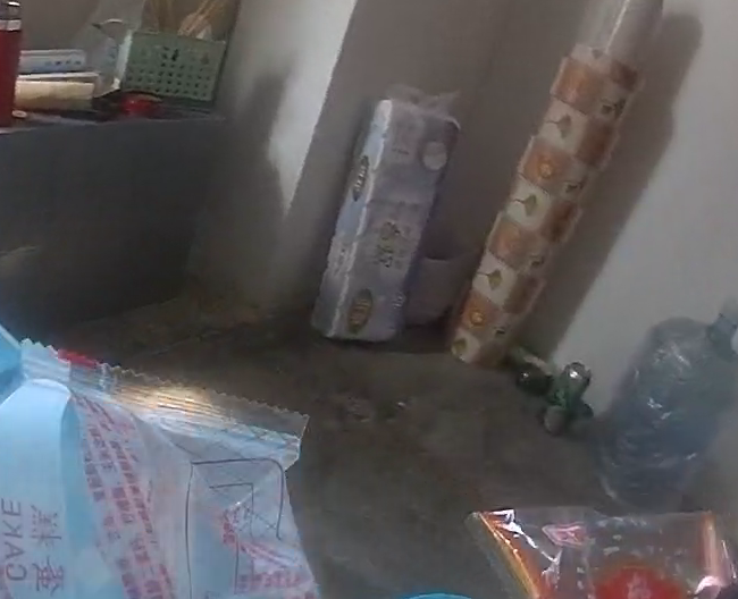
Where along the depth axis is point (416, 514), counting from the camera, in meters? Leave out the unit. 1.122
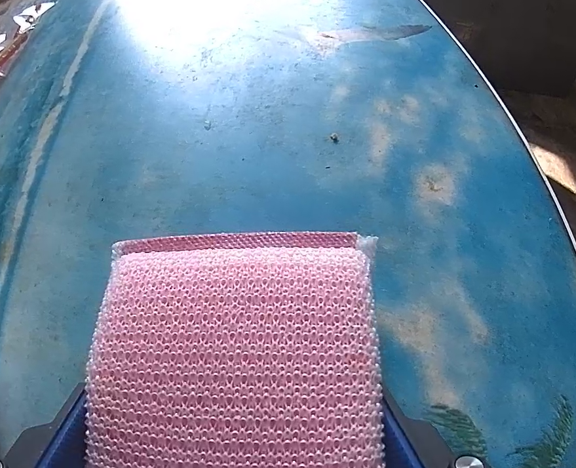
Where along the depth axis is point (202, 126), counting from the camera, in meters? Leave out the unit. 0.189
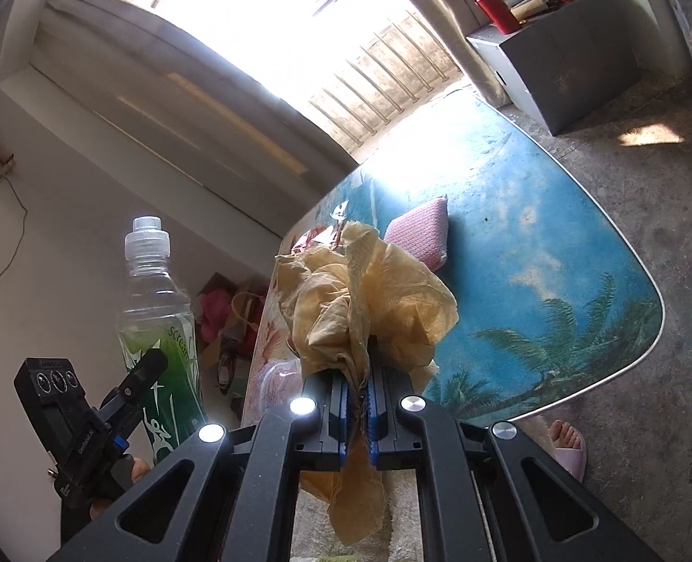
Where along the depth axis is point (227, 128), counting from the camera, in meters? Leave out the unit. 1.154
